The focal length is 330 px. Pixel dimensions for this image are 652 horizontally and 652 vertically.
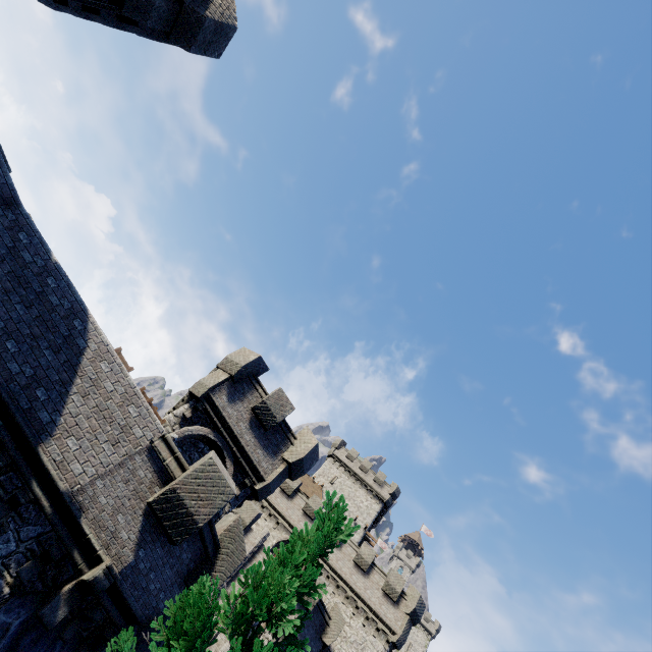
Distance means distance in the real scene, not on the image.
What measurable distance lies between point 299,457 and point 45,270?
12119 mm

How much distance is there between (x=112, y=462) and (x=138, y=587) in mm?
3312

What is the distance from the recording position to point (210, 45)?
10.7 meters

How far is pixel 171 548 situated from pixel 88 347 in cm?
612

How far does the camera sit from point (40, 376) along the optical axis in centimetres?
848

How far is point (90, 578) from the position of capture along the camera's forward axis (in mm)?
7363

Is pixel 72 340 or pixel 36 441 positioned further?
pixel 72 340

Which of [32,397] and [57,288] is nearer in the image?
[32,397]

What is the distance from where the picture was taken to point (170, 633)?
5.01m

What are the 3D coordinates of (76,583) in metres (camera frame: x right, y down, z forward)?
(-5.66, 5.85, 7.41)

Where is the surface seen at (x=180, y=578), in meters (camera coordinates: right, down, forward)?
(-4.33, 7.53, 9.73)

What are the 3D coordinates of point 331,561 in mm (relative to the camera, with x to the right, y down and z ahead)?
(481, 20234, 27969)

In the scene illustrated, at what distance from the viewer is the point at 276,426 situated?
637 inches

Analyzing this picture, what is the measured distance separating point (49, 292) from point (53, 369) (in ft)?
7.60

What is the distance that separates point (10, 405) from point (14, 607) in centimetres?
426

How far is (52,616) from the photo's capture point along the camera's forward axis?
702cm

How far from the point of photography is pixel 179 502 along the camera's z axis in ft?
28.2

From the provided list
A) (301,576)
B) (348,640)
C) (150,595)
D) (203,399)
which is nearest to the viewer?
(301,576)

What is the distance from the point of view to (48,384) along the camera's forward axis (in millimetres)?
8508

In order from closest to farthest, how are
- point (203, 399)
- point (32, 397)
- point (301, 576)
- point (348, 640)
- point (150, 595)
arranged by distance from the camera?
point (301, 576) < point (32, 397) < point (150, 595) < point (203, 399) < point (348, 640)

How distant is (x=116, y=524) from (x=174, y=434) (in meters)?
5.62

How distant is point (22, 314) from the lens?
881 cm
